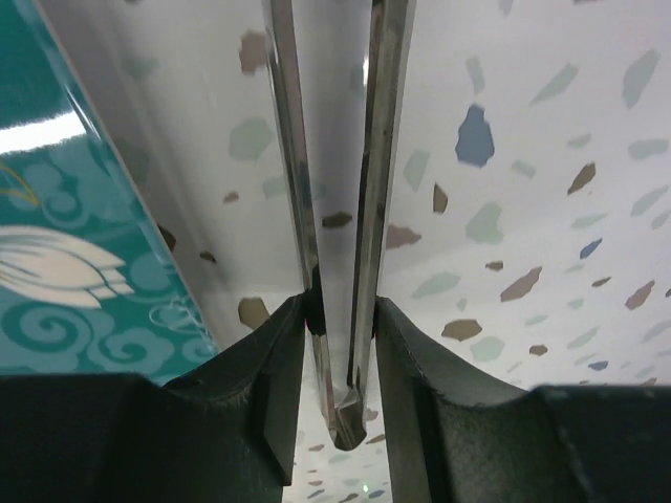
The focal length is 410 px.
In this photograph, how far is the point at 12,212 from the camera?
4.41 inches

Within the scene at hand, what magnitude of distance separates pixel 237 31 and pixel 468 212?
94 mm

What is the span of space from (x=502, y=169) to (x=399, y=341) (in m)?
0.074

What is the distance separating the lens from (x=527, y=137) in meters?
0.132

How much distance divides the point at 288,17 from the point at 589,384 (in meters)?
0.096

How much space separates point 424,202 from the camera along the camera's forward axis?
0.465ft

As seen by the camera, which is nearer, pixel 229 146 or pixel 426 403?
pixel 426 403

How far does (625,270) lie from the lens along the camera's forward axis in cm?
18.9

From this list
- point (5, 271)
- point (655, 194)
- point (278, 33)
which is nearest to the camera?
point (278, 33)

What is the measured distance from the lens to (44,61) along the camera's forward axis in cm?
9.1

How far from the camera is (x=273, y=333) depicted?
0.105 m

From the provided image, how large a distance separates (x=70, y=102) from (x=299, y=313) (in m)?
0.082

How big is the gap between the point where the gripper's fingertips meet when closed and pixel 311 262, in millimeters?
22

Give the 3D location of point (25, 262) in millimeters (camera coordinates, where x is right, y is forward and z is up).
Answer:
(-96, 123, -1)

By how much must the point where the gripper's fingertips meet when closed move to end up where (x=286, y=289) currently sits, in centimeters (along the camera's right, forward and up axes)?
(-2.0, 0.8, 0.6)

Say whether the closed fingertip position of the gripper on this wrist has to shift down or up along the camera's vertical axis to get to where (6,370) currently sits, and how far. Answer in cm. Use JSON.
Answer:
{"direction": "down", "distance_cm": 2.4}

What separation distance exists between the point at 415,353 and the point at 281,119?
0.069 meters

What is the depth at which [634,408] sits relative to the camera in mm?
33

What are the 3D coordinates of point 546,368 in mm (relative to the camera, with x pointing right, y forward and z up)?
(118, 238, -64)

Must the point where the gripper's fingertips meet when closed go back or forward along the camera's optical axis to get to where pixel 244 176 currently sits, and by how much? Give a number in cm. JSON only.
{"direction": "back", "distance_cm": 2.6}

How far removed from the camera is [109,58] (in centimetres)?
9.6

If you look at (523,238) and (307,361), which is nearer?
(523,238)

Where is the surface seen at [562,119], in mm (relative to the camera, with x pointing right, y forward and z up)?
(69, 130, 44)

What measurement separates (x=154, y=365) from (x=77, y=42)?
0.392ft

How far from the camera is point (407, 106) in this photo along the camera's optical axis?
0.385ft

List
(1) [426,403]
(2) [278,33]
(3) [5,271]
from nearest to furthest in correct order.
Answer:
(1) [426,403], (2) [278,33], (3) [5,271]

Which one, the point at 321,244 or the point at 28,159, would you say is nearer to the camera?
the point at 28,159
